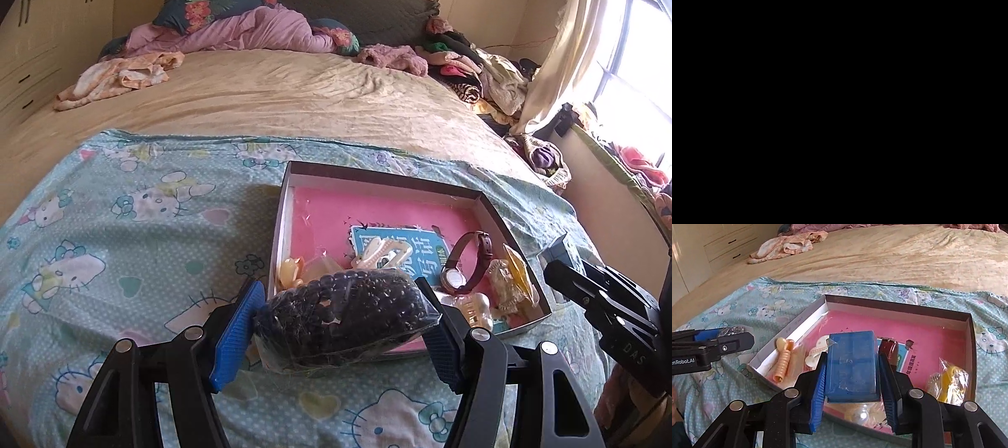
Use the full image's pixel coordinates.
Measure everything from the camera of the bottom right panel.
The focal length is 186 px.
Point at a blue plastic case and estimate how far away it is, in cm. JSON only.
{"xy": [851, 366], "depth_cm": 10.0}
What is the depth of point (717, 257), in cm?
168.5
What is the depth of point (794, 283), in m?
0.568
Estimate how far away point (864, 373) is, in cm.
9.6
